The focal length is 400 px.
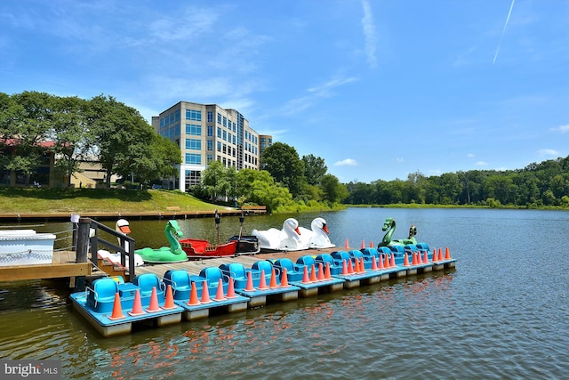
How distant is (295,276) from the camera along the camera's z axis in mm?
15203

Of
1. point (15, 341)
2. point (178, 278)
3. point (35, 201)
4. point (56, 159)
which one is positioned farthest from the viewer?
point (56, 159)

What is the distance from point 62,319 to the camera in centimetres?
1170

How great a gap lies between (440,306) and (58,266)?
12794mm

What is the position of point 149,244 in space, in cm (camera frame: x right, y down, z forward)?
(-963, 388, 2870)

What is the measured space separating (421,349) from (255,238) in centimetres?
1309

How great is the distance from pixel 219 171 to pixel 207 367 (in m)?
64.8

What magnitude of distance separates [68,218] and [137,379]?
4231 cm

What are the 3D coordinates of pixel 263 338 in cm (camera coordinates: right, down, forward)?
(-57, 403, 1090)

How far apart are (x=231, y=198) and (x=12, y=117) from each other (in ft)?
123

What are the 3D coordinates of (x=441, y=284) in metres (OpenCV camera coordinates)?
(7.16, 4.30, 18.31)

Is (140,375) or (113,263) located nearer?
(140,375)

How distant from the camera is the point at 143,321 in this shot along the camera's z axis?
36.3ft

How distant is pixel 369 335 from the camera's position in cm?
1135

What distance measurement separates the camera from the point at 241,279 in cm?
1380

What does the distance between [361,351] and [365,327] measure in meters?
1.88

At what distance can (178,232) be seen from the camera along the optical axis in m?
18.0

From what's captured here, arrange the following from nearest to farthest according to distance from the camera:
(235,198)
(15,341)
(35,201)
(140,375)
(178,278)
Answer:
(140,375)
(15,341)
(178,278)
(35,201)
(235,198)

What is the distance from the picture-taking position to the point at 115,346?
32.5 ft

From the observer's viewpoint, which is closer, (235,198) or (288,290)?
(288,290)

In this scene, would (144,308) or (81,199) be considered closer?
(144,308)

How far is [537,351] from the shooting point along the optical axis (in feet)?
35.1

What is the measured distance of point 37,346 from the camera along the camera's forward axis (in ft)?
32.4
